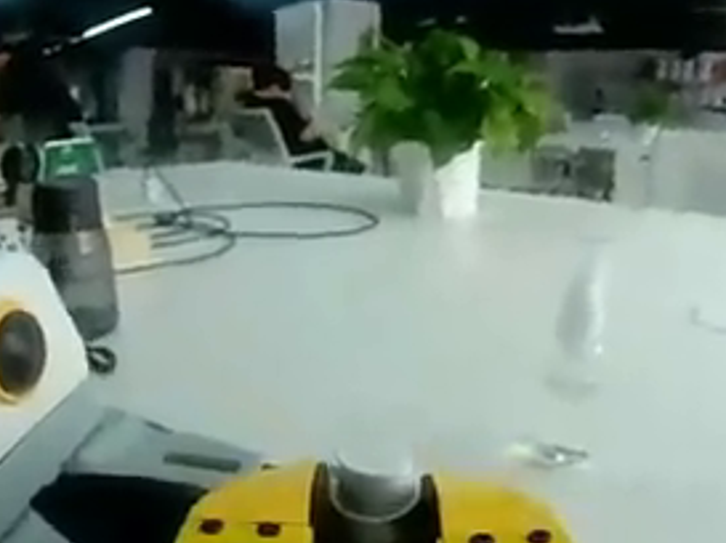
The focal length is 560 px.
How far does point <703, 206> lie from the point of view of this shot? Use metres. 1.042 m from the camera.
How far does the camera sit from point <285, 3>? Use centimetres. Roughly 525.9 cm.
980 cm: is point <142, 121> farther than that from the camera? no
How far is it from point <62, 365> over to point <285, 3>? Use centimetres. About 583.5 cm.
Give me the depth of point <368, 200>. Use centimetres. Point <368, 200> sits about 113.8 cm away.
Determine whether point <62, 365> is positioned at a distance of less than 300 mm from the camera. yes
